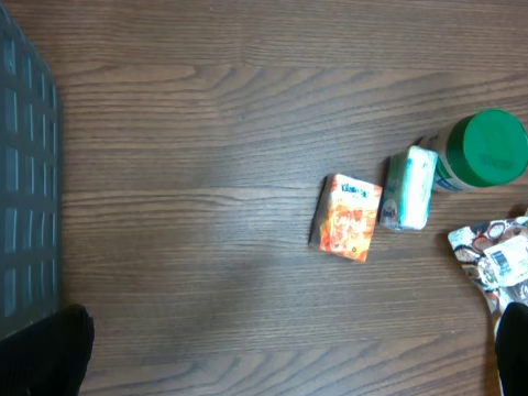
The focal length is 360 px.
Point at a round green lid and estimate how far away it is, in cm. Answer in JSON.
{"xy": [490, 149], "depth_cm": 30.1}
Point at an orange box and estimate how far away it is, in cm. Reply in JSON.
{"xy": [350, 199], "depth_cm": 33.7}
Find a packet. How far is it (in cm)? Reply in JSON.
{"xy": [516, 253], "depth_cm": 34.7}
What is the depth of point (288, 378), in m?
0.346
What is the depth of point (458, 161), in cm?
30.5
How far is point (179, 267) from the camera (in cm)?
33.7
